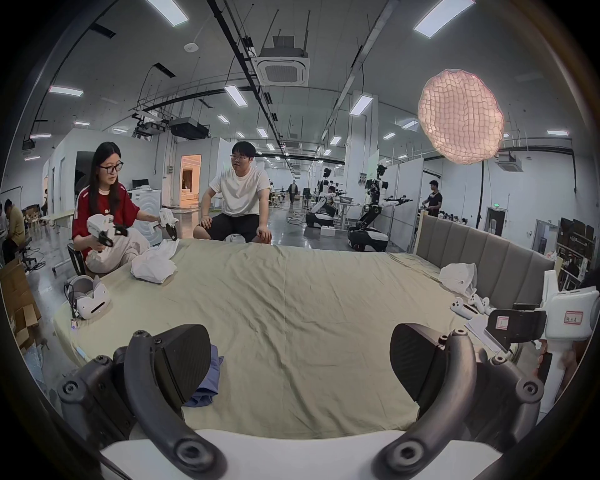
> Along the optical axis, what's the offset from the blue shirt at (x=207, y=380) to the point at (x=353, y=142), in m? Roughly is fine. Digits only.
5.2
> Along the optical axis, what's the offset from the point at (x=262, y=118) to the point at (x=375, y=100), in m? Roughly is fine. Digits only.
-1.2
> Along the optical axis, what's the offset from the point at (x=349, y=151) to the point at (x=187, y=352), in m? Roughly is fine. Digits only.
-5.5
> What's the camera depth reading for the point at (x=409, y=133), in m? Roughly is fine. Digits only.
5.9
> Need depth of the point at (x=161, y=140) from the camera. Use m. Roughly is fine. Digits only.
4.9
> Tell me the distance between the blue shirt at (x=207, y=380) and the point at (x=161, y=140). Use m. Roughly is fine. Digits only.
8.3
